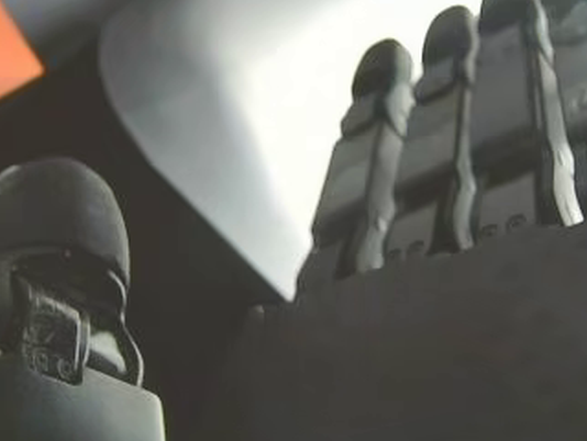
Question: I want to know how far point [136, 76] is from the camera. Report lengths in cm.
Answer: approximately 57.1 cm

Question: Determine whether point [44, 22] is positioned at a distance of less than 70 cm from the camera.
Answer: yep

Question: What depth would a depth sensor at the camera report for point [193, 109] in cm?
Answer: approximately 54.0 cm

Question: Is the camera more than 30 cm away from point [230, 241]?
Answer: yep

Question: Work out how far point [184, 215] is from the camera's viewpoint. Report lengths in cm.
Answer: approximately 59.6 cm

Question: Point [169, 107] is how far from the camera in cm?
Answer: approximately 55.5 cm

